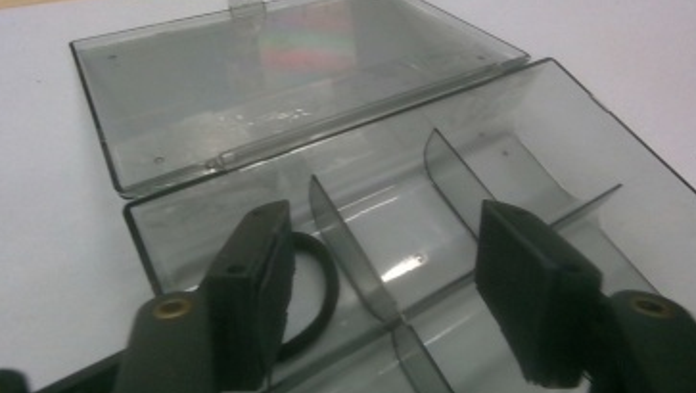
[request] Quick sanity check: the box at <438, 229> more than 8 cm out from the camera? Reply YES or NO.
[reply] YES
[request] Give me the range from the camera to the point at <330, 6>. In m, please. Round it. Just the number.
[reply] 0.25
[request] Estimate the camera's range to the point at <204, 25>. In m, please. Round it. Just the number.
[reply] 0.22
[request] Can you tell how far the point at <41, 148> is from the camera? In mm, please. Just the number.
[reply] 170
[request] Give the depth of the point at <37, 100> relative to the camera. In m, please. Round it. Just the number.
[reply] 0.18
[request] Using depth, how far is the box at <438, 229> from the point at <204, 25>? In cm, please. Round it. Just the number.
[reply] 16
